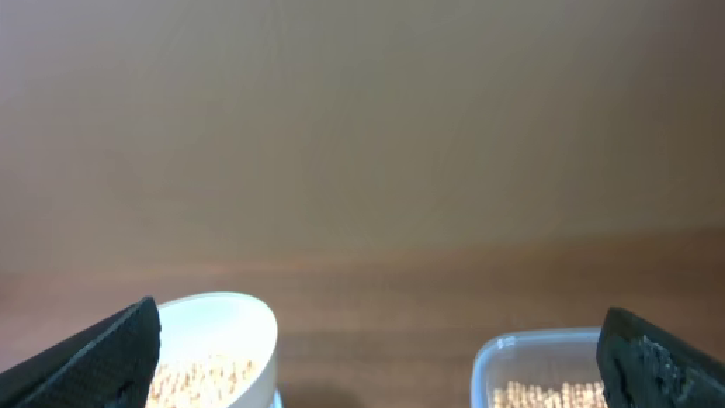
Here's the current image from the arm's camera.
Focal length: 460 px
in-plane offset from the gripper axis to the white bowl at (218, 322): Left 6.1 inches, down 9.6 inches.
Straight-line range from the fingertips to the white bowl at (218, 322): 15.1 inches.
